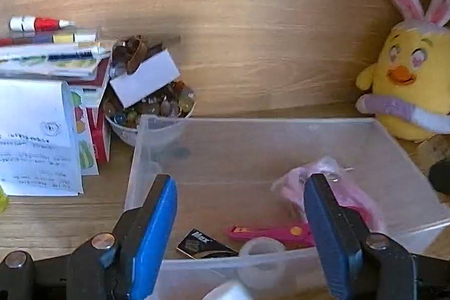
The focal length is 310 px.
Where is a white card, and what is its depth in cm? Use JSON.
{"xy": [144, 77], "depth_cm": 31.4}
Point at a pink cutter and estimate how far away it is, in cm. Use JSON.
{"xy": [267, 232], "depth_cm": 25.1}
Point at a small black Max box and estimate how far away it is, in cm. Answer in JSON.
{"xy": [203, 242], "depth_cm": 24.2}
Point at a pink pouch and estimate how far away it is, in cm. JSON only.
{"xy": [348, 191], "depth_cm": 29.4}
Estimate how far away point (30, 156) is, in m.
0.241
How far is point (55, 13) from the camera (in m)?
0.313
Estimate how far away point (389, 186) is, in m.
0.292
